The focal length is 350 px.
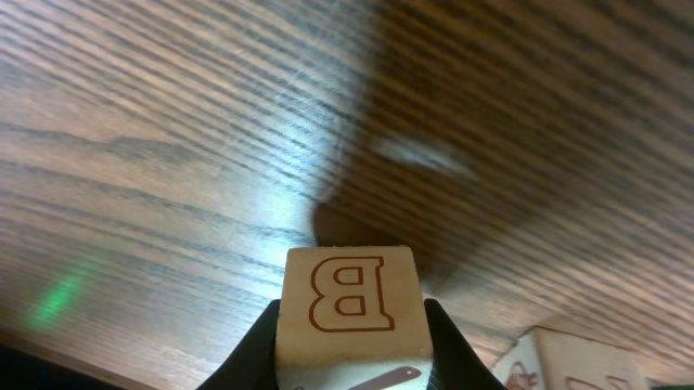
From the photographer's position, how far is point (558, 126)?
0.214ft

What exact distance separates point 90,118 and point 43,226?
6.2 centimetres

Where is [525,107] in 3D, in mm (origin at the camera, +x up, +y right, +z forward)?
(16, 33, 64)

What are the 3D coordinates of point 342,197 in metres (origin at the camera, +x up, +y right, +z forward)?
(0.000, -0.001, 0.086)

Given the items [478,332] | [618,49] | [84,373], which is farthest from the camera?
[84,373]

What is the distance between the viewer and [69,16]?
0.233 ft

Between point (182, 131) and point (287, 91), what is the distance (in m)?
0.030

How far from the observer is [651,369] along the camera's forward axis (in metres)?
0.103

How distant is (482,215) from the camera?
0.081m

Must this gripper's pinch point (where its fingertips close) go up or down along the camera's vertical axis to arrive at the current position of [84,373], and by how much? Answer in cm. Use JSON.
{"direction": "down", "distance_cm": 7.5}

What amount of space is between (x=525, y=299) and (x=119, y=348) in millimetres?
188

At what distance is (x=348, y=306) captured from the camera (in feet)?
0.248

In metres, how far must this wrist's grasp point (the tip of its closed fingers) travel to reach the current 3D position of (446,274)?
0.030

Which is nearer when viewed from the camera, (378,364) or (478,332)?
(378,364)

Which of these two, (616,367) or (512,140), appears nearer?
(512,140)

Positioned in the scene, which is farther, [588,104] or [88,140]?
[88,140]

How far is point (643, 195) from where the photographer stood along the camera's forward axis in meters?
0.070

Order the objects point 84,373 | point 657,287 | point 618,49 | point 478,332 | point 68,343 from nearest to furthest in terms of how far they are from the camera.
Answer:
point 618,49 → point 657,287 → point 478,332 → point 68,343 → point 84,373

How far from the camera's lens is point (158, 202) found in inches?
3.97

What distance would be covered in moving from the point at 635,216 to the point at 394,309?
0.179 ft

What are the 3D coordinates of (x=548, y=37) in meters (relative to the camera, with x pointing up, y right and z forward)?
(0.026, 0.032, 0.057)

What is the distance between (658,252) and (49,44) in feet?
0.466

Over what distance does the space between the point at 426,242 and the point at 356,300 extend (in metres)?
0.025

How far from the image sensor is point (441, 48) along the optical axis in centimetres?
6.1

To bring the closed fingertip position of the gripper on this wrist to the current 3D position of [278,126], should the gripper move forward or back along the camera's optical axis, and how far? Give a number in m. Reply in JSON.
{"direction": "back", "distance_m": 0.018}

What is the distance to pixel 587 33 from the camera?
0.055m

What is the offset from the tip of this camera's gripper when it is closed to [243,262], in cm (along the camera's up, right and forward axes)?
(1.3, -3.2, 1.5)
